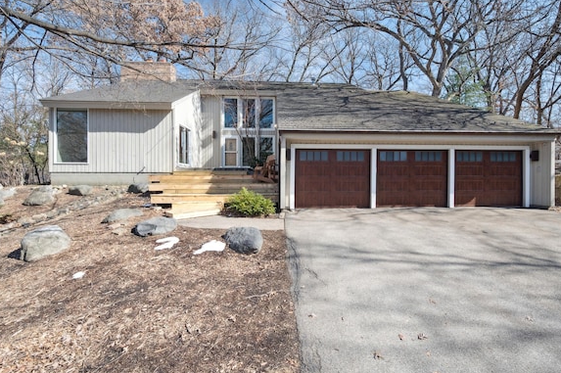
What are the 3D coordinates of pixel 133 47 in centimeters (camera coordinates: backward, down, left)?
(-487, -235, 246)

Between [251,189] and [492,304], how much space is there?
22.4 ft

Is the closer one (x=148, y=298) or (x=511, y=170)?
(x=148, y=298)

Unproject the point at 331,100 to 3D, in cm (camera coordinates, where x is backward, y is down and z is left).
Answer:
(-1122, -344, -204)

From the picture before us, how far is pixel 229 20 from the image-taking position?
462 inches

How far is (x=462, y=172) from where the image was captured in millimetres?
8809

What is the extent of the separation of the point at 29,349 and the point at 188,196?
567cm

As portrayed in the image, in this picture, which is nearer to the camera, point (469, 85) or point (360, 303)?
point (360, 303)

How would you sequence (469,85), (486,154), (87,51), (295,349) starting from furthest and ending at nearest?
(469,85) → (486,154) → (87,51) → (295,349)

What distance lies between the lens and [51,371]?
2.39 metres

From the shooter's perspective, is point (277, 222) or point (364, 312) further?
point (277, 222)

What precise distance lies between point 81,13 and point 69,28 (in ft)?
2.59

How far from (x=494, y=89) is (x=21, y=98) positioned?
2955 cm

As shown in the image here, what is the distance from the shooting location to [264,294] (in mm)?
3438

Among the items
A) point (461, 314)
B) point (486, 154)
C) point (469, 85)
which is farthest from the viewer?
point (469, 85)

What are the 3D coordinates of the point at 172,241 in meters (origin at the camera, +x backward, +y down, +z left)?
(-5.14, 0.96, 1.88)

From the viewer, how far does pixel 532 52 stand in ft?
41.8

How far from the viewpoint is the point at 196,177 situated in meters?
9.71

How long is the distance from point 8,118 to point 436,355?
2200 cm

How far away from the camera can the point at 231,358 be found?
2.39 m

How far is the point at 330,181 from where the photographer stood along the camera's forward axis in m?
8.66

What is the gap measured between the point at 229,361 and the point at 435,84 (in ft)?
60.9

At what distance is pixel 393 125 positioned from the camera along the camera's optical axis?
28.0ft
